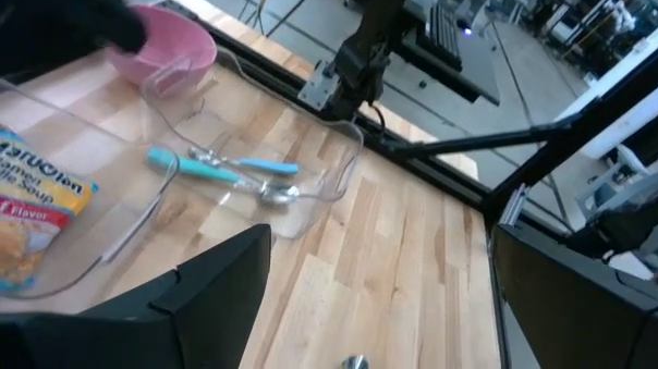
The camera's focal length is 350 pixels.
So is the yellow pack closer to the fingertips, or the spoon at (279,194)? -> yellow pack
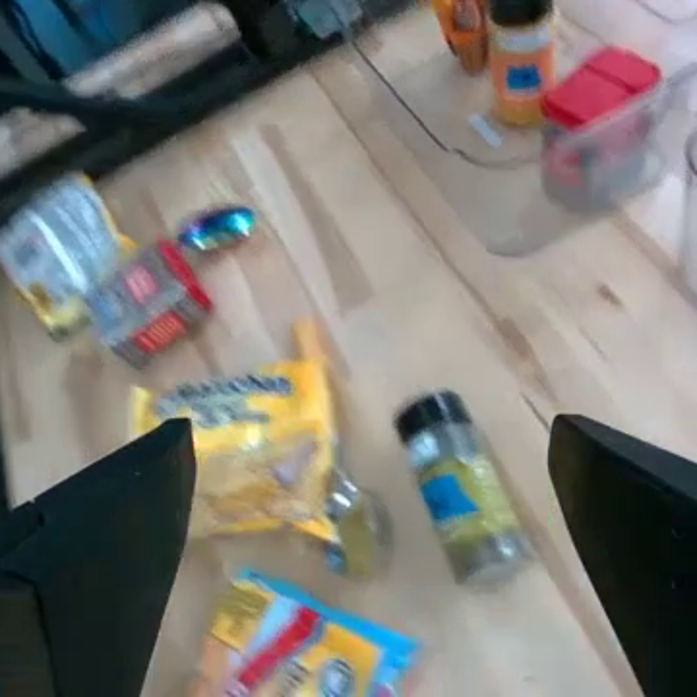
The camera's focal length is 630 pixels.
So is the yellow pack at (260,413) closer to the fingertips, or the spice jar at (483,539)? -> spice jar
